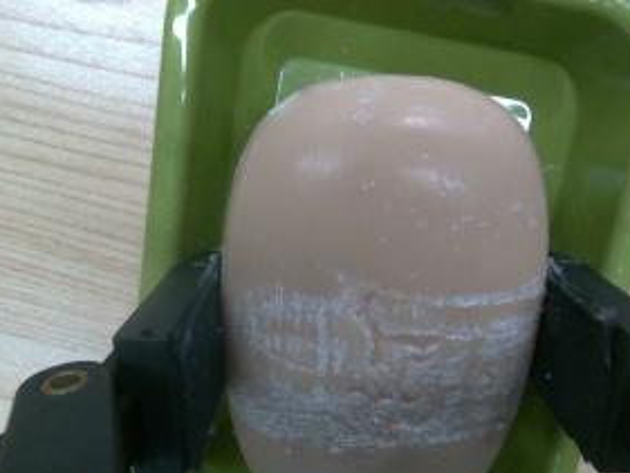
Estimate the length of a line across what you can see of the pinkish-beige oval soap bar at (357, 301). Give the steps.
Real size: about 5.2 cm
Opposite edges: (223, 301), (539, 301)
Size in the image = 539 - 223 = 316 px
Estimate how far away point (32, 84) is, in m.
0.119
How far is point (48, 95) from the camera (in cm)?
11.9
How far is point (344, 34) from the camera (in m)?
0.110
